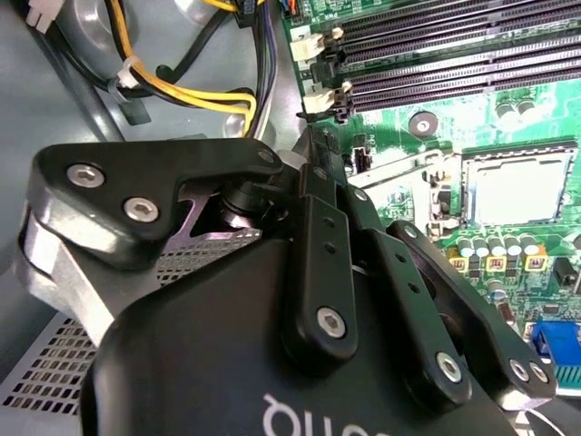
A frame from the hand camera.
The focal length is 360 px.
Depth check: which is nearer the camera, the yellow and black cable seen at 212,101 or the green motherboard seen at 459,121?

yellow and black cable

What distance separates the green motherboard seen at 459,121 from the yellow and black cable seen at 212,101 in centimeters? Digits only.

10.4

